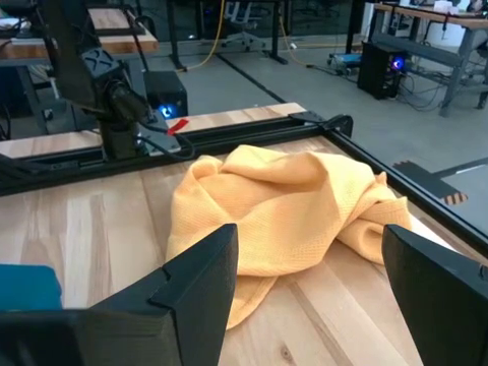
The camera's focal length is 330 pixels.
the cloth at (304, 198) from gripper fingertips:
314 millimeters.
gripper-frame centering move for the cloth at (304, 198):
Right by 10 millimeters and down by 113 millimeters.
